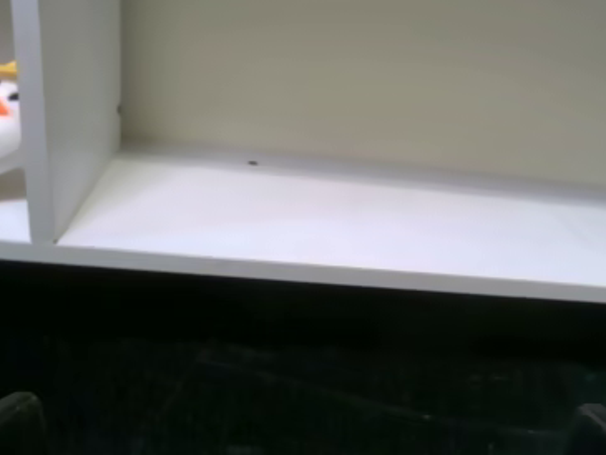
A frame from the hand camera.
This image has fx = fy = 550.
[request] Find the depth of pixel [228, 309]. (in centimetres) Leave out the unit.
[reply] 42.8
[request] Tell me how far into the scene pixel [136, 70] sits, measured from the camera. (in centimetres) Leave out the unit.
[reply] 45.9
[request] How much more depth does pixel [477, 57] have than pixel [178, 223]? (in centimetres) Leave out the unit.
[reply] 12.9
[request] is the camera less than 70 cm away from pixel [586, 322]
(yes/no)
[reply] Yes.
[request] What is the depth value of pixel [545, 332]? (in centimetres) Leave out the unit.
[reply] 45.2
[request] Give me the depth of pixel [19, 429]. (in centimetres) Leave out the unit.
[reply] 8.7
